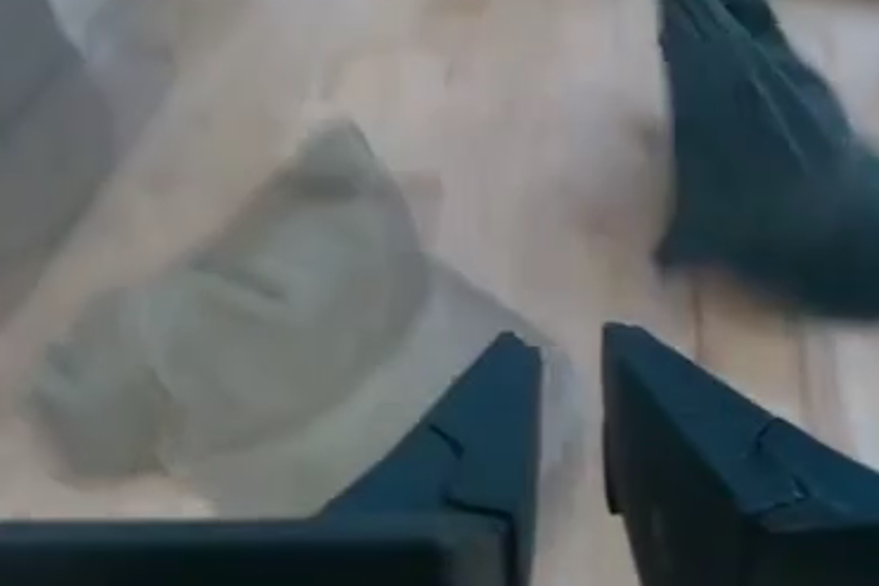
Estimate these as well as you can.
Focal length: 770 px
Check: the tan hat at <245, 373> lies to the left of the end effector?

yep

Along the line the hand is pointing, how far ahead of the fingertips does the tan hat at <245, 373> lie? In mm, please.

154 millimetres

